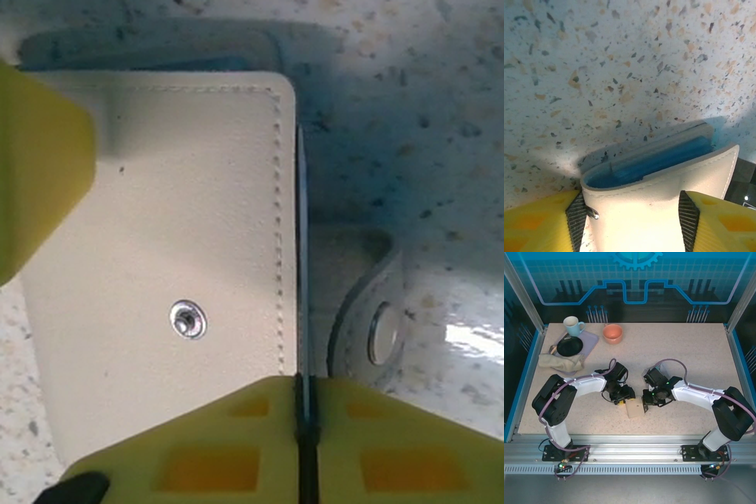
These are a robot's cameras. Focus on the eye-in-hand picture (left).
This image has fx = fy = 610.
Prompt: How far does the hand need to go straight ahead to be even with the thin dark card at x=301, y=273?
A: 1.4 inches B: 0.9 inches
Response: B: 0.9 inches

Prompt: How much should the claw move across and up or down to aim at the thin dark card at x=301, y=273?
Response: left 0.0 inches and up 0.3 inches

